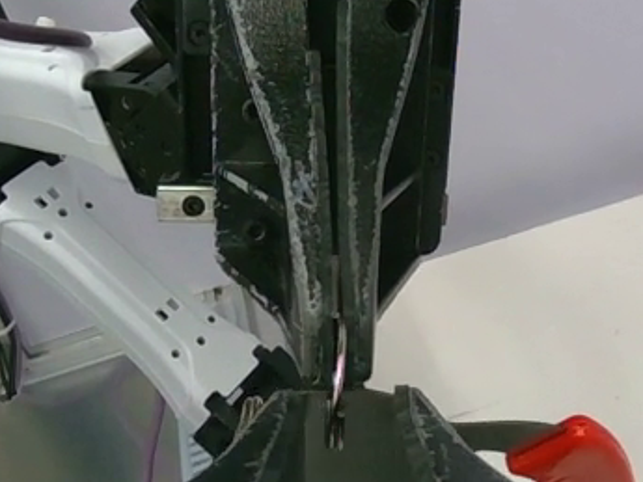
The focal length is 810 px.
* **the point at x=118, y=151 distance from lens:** 367 millimeters
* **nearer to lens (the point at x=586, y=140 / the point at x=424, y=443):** The point at x=424, y=443
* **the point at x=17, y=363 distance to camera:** 817 millimeters
